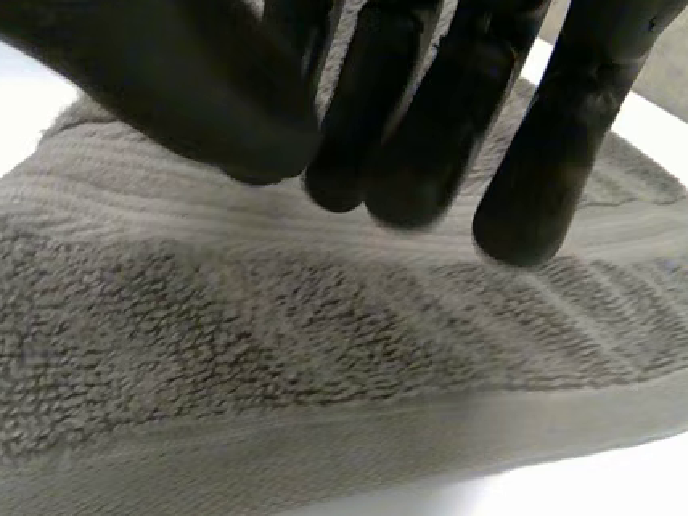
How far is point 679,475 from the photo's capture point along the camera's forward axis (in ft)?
0.557

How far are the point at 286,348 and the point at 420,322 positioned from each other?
0.141ft

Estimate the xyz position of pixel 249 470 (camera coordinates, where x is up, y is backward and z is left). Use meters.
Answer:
(-0.039, -0.116, 0.017)

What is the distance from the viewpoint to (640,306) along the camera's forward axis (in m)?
0.221

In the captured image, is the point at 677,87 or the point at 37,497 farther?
the point at 677,87

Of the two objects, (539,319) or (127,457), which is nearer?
(127,457)

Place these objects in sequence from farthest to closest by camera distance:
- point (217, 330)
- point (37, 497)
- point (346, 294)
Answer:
point (346, 294), point (217, 330), point (37, 497)

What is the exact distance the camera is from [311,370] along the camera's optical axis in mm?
138

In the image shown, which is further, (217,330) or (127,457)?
(217,330)

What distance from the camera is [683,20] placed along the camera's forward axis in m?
0.606

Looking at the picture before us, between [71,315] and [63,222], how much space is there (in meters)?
0.024

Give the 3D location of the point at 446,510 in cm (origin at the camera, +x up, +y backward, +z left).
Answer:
(-5.2, -12.9, -2.1)

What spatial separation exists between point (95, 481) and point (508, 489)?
0.088 m

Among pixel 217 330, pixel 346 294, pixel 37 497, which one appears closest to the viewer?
pixel 37 497

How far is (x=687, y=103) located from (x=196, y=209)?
61.0cm

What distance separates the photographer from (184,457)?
11.2 cm

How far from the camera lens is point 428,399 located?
0.148 metres

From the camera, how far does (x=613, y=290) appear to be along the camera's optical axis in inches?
8.55

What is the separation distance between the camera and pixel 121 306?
12.6 cm

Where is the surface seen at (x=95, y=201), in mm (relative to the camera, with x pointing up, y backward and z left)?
(13, -141, 56)

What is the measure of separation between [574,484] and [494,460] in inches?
0.88

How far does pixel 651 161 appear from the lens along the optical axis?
35.1cm
